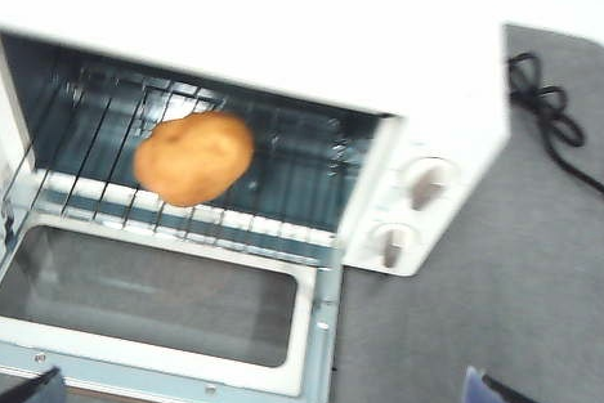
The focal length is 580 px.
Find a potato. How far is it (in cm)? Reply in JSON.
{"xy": [193, 157], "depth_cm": 40.5}
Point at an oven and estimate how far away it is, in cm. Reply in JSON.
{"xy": [238, 28], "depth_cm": 36.7}
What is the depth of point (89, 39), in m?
0.345
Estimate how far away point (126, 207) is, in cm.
48.2
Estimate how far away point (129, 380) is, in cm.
40.2
